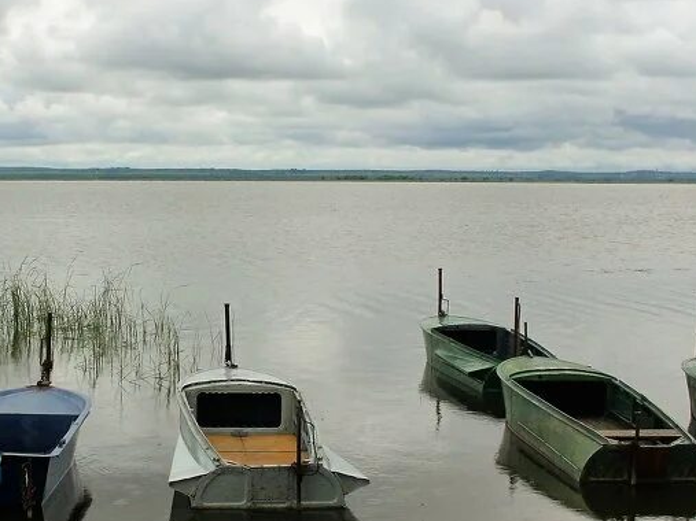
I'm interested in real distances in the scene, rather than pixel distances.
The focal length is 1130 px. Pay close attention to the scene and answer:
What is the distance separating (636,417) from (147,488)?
7.09m

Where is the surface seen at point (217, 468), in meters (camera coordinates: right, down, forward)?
(-1.49, 2.38, 12.78)

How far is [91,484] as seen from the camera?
1454cm

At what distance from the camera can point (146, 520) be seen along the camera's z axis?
13.1 m

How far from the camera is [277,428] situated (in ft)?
52.5

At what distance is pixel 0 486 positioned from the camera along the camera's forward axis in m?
12.4

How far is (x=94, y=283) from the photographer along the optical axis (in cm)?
3807

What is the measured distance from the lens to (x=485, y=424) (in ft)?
64.8

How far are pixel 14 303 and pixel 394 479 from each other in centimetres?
1313

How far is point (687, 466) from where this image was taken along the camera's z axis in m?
15.1

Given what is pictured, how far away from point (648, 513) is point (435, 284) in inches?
1069

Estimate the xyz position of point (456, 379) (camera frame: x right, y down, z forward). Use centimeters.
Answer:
(200, 226, 2183)

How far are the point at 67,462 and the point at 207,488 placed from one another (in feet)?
7.18

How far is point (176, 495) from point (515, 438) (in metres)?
6.22

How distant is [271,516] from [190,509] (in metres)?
1.06

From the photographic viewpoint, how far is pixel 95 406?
19.4m

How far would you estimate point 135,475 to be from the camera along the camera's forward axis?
15.2 m

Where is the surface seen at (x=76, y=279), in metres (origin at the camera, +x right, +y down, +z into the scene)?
(-9.58, 0.64, 39.12)

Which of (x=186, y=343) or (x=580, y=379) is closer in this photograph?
(x=580, y=379)
